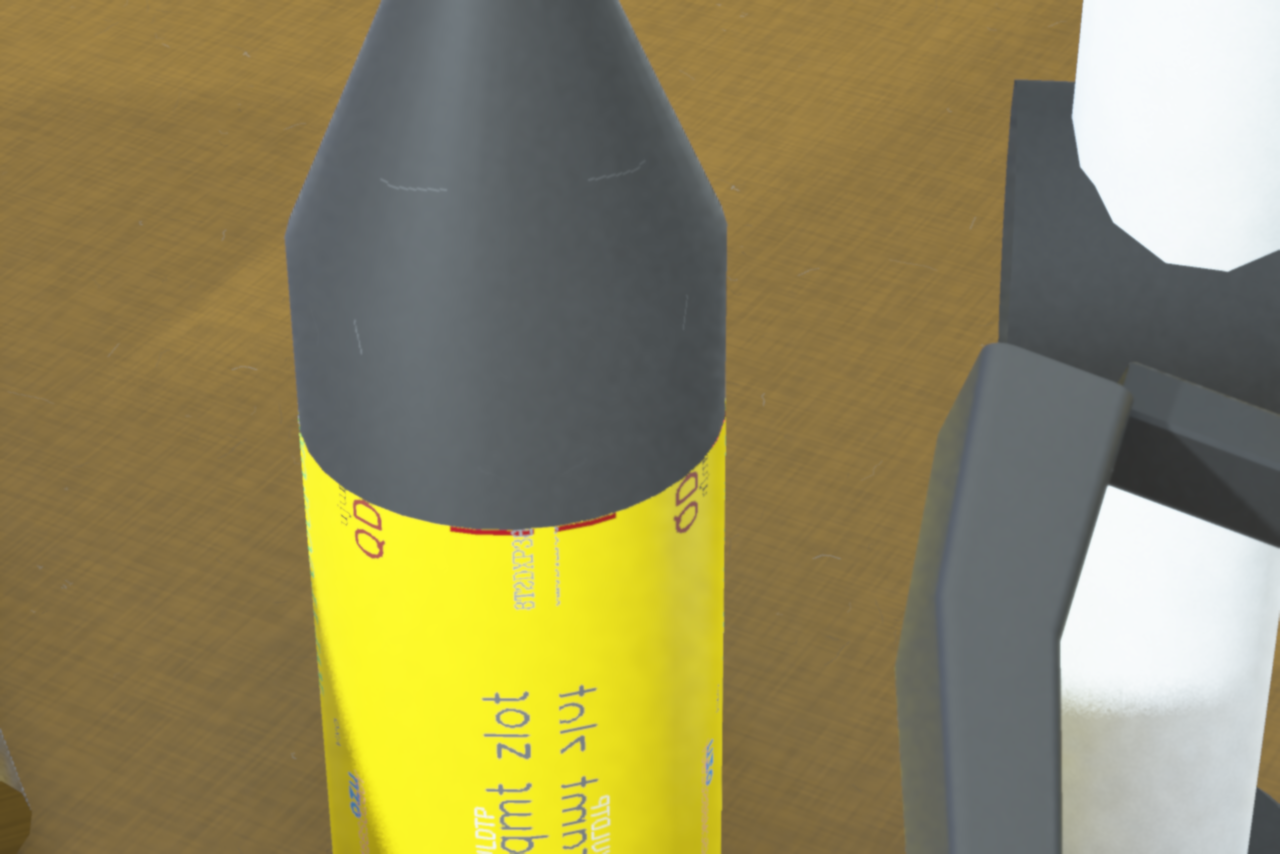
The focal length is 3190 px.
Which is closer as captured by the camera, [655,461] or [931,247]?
[655,461]

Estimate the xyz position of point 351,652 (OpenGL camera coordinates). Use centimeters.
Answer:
(-5.1, -4.0, -56.8)

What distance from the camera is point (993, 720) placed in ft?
0.952

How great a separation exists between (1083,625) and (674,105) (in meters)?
0.416

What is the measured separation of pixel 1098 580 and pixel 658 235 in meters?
0.114

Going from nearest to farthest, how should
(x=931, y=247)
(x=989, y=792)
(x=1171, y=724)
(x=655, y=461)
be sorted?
(x=989, y=792)
(x=655, y=461)
(x=1171, y=724)
(x=931, y=247)

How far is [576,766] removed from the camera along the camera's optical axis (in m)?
0.567

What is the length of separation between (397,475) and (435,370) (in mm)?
24

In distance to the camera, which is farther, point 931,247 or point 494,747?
point 931,247

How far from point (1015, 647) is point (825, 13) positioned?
0.748m

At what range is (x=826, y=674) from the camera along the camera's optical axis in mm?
744

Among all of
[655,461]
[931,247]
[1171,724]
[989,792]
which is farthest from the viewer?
[931,247]

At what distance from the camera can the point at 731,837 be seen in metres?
0.697

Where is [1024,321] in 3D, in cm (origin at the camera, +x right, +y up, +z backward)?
(6.5, 1.8, -53.7)

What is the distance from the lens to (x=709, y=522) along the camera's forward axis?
1.850 feet

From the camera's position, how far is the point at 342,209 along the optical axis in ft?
1.721

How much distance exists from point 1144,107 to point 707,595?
12.3cm

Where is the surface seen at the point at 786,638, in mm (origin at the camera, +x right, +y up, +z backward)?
(35, -50, -755)

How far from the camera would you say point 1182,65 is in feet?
1.642

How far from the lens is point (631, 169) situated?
0.520m

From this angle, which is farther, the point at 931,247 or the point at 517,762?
the point at 931,247

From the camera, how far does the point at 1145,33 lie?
1.643ft

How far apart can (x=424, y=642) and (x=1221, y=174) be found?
0.158 m
